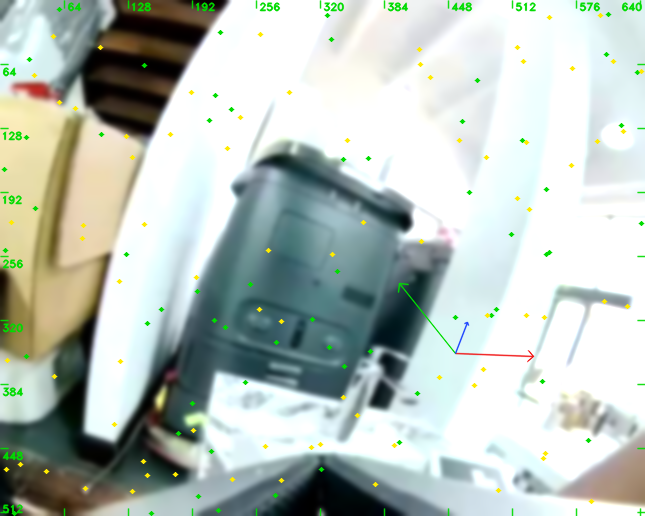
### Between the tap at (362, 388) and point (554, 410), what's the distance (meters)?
1.023 meters.

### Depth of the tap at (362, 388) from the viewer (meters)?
0.400 meters.

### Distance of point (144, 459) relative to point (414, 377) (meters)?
0.863 meters.

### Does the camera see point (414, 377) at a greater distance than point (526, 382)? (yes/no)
No.

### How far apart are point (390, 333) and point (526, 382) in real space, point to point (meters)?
2.684 meters.

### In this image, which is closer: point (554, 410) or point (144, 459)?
Point (144, 459).

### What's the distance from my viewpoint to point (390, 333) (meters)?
1.134 meters.

